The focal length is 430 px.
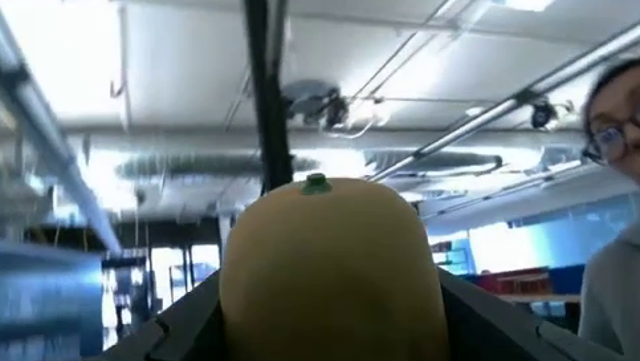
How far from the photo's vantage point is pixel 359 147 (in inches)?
168.56

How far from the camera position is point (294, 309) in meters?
0.077

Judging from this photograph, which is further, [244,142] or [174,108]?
[244,142]

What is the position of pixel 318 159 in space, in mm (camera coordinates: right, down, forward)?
(-22, -203, 4384)

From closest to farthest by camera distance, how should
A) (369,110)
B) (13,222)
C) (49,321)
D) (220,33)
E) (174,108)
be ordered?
(49,321) < (220,33) < (174,108) < (369,110) < (13,222)

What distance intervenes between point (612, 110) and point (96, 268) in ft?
4.478

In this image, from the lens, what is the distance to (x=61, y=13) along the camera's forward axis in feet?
7.857

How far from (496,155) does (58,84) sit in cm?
416.1

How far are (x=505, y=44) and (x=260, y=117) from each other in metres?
3.195

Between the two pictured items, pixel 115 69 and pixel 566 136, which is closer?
pixel 115 69

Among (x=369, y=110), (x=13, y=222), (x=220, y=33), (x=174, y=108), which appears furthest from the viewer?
(x=13, y=222)

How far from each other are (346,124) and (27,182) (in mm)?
3046

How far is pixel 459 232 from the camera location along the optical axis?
5.182m

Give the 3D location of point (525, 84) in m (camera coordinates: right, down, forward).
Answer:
(1.799, -0.839, 3.930)

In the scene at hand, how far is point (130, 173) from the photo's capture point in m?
4.028

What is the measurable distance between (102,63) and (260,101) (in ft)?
8.841

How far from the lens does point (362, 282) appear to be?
78 mm

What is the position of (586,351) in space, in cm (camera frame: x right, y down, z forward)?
(4.0, 2.5, 6.4)

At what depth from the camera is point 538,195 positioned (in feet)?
16.598

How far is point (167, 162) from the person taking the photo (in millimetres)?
4068

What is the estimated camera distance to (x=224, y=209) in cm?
523.0

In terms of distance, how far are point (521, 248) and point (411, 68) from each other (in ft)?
8.962

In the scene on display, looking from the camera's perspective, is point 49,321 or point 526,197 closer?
point 49,321
